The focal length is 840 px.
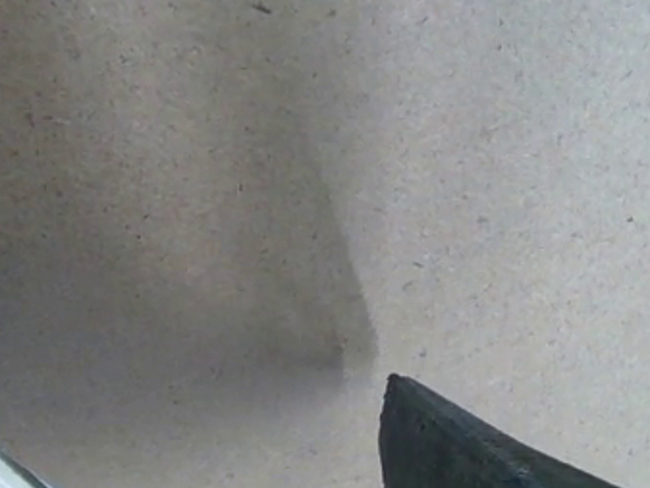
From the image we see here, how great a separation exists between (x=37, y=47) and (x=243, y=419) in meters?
0.08

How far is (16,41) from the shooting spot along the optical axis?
0.11 metres

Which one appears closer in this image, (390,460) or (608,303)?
(390,460)

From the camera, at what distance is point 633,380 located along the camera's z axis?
0.638ft

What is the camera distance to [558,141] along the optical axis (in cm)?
15.3

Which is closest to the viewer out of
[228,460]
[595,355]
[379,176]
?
[379,176]

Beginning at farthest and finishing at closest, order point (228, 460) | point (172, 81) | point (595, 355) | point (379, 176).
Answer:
point (595, 355) → point (228, 460) → point (379, 176) → point (172, 81)

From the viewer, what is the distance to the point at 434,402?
13.1 cm

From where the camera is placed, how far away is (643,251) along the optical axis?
0.571 ft

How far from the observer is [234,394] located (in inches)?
6.07

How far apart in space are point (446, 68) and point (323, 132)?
2.1 cm

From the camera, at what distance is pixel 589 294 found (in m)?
0.17

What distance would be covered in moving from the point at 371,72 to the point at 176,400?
66 millimetres

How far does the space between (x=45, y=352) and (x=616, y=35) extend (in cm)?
10.6

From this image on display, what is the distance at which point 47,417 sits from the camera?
0.14m

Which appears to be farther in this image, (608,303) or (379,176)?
(608,303)

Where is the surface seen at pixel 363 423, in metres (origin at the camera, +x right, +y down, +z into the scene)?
(0.007, 0.036, 0.171)

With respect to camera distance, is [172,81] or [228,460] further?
[228,460]

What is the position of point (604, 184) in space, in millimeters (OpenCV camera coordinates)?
(48, -10, 162)

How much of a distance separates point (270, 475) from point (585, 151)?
0.08 metres

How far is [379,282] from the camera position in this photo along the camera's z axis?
15.4cm

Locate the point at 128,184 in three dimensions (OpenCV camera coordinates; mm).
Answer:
(-30, -9, 125)

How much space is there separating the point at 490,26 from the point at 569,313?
6.6 cm
